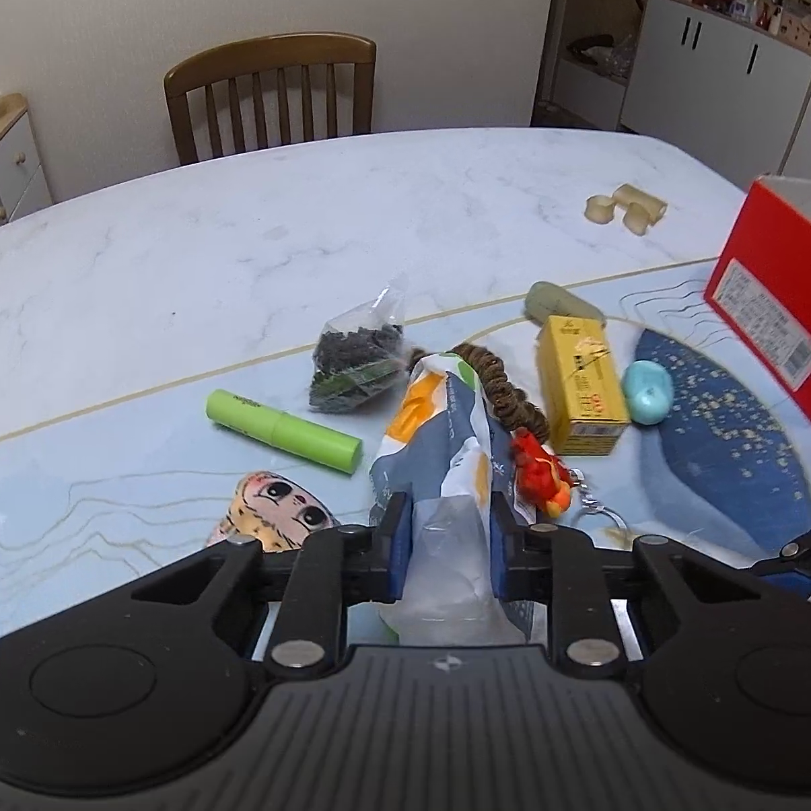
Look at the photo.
Which side of the frame, right or left, holds the box near x=580, y=383?
A: right
B: left
-> A
Does a leftward nudge carry the box near x=580, y=383 toward the centre or away from the centre of the image?
A: toward the centre
B: away from the centre
-> A
